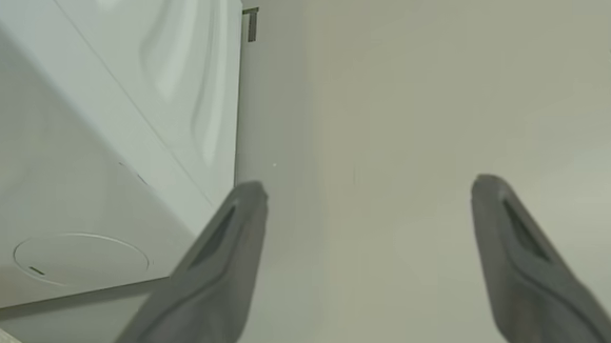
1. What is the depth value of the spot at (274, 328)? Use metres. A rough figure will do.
About 0.48 metres.
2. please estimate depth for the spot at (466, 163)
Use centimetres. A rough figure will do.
About 52 centimetres.
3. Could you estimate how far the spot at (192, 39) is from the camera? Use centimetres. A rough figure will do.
About 51 centimetres.
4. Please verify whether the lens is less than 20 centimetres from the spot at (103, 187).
No.
